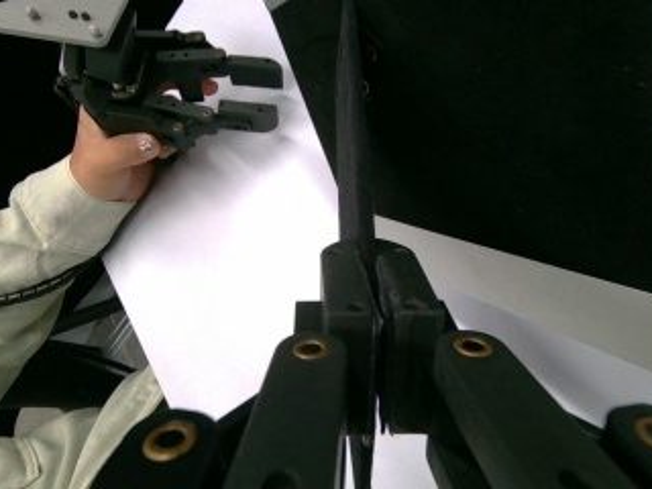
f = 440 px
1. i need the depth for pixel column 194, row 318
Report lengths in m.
Around 0.317 m.
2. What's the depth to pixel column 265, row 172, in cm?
Around 32.4 cm.
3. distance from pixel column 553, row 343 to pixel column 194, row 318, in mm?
Straight line: 231 mm.
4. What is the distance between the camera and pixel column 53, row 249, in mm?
Pixel column 53, row 249 sits about 366 mm away.
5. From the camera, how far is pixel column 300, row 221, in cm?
The camera is 28.8 cm from pixel column 300, row 221.
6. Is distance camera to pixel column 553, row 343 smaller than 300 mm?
yes
